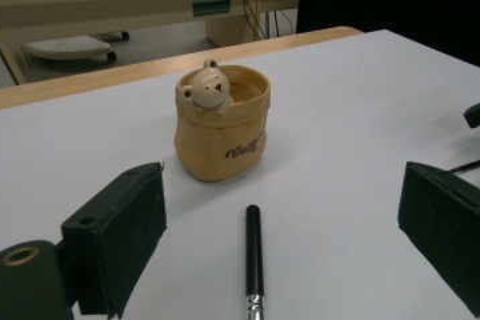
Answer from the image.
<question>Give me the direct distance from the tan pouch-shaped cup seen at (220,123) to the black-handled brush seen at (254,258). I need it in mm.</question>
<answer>101 millimetres</answer>
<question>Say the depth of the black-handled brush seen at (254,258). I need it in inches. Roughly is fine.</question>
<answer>8 inches</answer>
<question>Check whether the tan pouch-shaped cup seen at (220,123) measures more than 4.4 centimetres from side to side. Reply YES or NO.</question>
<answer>YES</answer>
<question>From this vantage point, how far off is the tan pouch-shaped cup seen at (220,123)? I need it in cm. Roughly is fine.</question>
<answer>22 centimetres</answer>
